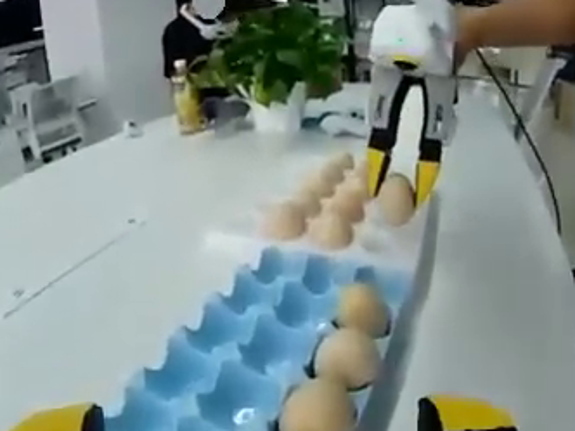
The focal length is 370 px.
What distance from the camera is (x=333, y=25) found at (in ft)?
2.70

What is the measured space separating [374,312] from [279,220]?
0.16 meters

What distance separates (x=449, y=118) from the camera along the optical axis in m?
0.32

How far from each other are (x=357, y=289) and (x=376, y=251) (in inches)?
3.53

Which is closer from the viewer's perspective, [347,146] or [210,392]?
[210,392]

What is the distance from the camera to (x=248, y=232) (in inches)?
15.51

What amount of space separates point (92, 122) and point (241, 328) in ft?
10.36

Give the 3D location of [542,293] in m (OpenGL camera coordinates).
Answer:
(0.273, -0.077, -0.314)

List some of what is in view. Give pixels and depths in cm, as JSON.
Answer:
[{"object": "bottle", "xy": [186, 99], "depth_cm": 92.2}, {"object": "blue tray", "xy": [224, 366], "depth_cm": 22.0}, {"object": "potted plant", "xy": [277, 45], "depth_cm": 72.7}, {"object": "thin strip", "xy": [77, 267], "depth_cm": 39.8}, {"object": "white tray", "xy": [243, 234], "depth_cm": 39.1}]

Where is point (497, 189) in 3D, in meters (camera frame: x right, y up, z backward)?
(0.359, 0.048, -0.551)

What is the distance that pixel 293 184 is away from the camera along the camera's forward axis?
0.58 m

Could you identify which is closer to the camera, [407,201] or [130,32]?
[407,201]

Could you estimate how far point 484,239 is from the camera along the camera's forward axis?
413 mm

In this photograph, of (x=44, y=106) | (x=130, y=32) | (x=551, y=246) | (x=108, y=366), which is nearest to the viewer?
(x=108, y=366)

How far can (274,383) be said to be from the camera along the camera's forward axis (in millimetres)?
210

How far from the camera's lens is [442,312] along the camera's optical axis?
30.6 cm

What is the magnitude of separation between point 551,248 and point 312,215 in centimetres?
32.1

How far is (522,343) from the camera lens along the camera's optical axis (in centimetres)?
26.0
